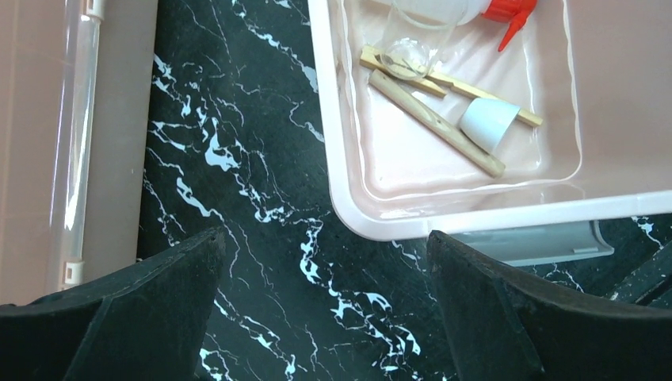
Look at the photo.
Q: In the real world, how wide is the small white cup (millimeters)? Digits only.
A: 39
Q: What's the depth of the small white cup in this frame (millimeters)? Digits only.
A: 291
